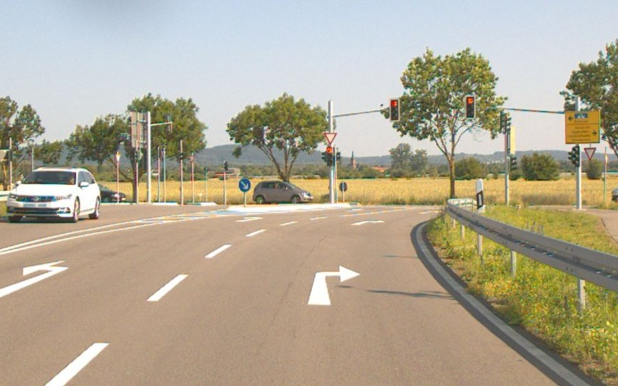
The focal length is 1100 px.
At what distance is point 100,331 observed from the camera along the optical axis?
10.2 meters

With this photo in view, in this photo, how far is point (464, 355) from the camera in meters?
8.95

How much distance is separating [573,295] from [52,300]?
5683mm

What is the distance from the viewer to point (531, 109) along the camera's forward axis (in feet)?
207

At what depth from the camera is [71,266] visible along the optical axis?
1641cm

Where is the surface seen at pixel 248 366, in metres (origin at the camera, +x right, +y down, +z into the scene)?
(-0.46, 1.26, 8.39)

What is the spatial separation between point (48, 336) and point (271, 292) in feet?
13.0

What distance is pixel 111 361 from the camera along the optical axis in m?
8.57

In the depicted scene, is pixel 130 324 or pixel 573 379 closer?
pixel 573 379

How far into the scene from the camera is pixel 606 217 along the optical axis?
54730mm

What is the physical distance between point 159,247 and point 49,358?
11718 millimetres

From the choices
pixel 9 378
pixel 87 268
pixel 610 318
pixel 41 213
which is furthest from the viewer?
pixel 41 213

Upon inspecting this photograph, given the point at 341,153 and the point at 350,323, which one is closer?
the point at 350,323

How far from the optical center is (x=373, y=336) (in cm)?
989

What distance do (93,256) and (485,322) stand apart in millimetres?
9096

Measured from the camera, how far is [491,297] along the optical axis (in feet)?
42.9

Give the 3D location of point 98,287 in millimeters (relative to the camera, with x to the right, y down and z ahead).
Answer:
(-2616, 1120, 13670)

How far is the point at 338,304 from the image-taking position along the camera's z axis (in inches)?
481

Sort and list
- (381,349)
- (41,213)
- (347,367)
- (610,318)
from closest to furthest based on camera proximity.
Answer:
(347,367)
(381,349)
(610,318)
(41,213)

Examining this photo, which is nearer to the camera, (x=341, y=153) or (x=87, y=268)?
(x=87, y=268)

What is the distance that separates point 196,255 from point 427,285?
5.56 metres

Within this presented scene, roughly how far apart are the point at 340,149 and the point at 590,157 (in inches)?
585

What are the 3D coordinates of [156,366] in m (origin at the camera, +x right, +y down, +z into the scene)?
(-1.15, 1.25, 8.31)
